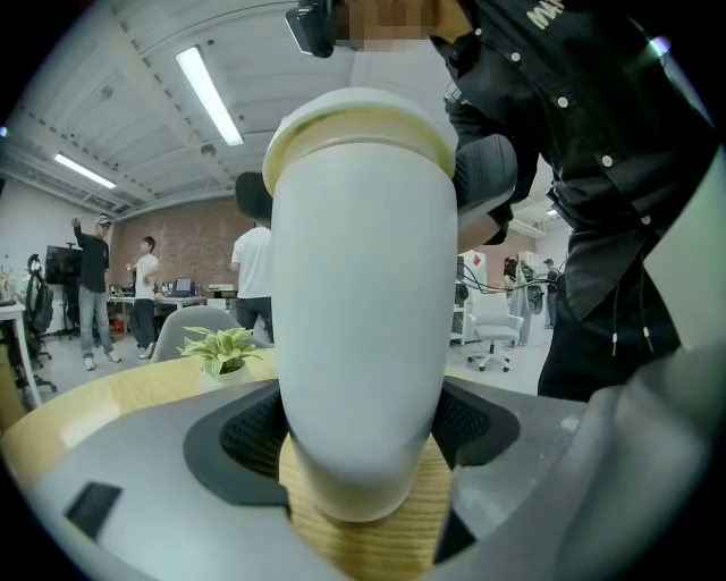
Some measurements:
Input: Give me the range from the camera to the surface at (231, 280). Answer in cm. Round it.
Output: 242 centimeters
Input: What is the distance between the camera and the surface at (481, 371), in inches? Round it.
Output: 67 inches
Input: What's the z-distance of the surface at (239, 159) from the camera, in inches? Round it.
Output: 78 inches
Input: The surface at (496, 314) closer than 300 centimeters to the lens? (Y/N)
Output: Y
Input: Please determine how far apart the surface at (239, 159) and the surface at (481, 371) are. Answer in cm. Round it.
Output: 455 centimeters
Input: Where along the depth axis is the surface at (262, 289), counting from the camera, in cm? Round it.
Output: 144 centimeters
